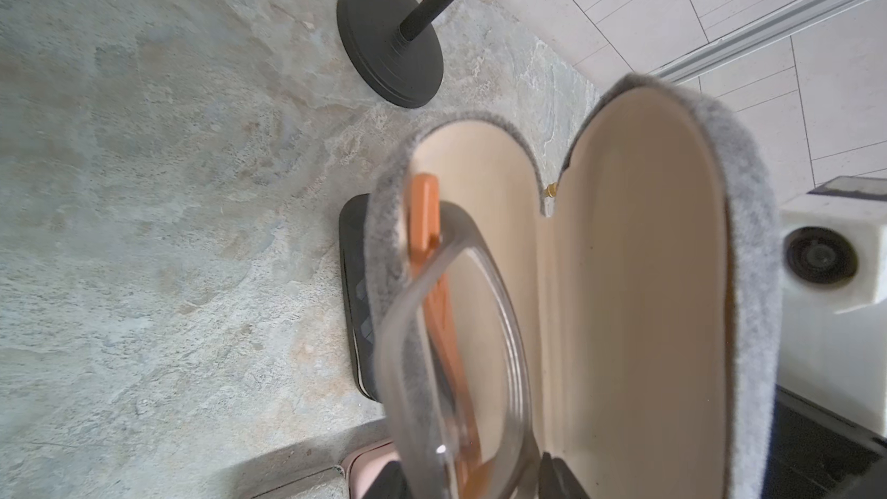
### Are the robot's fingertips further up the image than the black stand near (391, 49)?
No.

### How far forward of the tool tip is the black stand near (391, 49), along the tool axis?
32.2 centimetres.

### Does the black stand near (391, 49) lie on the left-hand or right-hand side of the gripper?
Left.

